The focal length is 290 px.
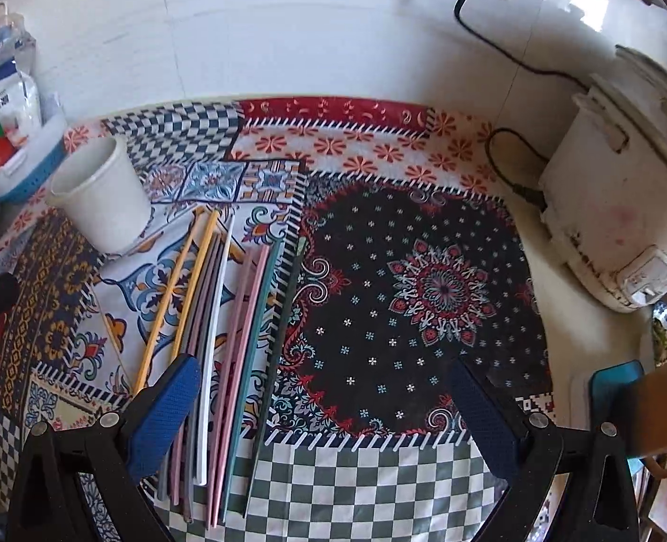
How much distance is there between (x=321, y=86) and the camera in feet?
1.04

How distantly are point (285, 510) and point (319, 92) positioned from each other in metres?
0.43

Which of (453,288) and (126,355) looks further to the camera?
(453,288)

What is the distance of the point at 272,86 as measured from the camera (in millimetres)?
318

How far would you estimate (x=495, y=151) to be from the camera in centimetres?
33.8

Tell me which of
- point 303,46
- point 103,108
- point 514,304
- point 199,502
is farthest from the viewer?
point 103,108

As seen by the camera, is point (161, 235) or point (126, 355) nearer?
point (126, 355)

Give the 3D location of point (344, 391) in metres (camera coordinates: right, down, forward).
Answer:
(0.009, 0.087, 0.199)

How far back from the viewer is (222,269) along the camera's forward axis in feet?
0.78

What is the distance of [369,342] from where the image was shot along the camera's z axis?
0.721 feet

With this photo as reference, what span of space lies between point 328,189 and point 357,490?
0.28m

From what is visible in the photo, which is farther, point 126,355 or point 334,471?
point 126,355

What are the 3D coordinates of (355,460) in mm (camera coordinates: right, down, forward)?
(17, 132, 173)

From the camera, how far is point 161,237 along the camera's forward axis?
0.827ft

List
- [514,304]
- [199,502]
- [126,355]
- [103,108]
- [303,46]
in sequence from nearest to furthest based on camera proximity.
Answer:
[199,502], [126,355], [514,304], [303,46], [103,108]

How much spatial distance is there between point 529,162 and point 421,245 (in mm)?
253

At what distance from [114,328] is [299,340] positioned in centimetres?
16.9

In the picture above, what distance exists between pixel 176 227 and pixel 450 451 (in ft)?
1.03

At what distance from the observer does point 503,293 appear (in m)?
0.25

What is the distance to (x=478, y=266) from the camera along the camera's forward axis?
263 millimetres

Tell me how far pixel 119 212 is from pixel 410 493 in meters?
0.34

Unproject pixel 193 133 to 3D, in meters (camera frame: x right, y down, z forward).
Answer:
(-0.193, -0.194, 0.344)

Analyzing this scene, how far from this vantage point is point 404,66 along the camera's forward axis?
283 mm
